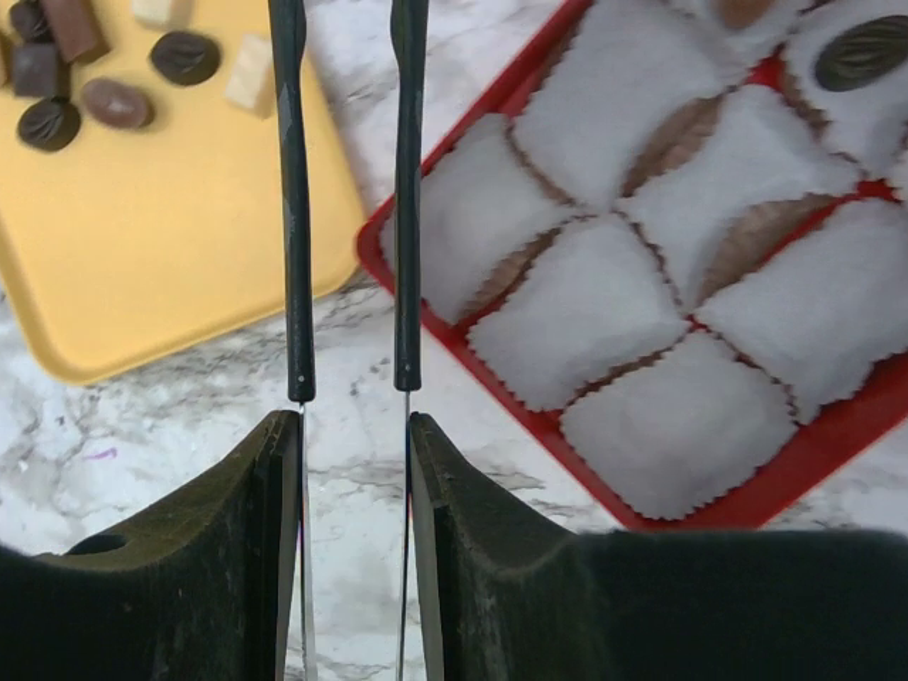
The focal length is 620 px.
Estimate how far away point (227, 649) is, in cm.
7.4
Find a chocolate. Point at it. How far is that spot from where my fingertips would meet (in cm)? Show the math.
Where the fingertips would meet: at (354, 422), depth ~ 14.9 cm
Chocolate: at (183, 57), depth ~ 30.6 cm
Forward = object depth - fingertip depth = 30.6 - 14.9 = 15.7 cm
Right of the fingertips ~ -9.1 cm
Down from the fingertips ~ -16.2 cm
Distance = sqrt(forward**2 + right**2 + down**2) = sqrt(15.7**2 + (-9.1)**2 + (-16.2)**2) = 24.3 cm
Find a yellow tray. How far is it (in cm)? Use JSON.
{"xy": [128, 220], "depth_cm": 34.6}
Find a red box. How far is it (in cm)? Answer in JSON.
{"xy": [905, 382], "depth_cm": 23.7}
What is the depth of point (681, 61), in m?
0.27
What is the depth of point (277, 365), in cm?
34.3
